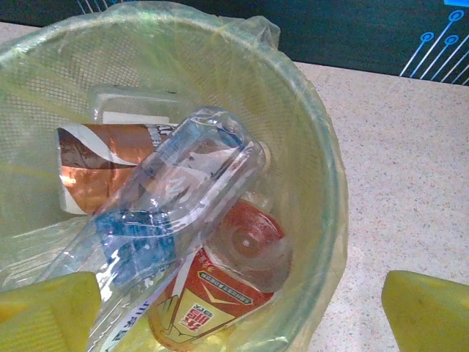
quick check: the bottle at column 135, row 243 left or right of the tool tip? Easy: left.
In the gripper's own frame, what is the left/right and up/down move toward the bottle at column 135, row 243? Move the gripper 5.2 centimetres to the left and 2.0 centimetres down.
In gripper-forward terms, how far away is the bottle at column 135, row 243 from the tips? About 4.6 centimetres.
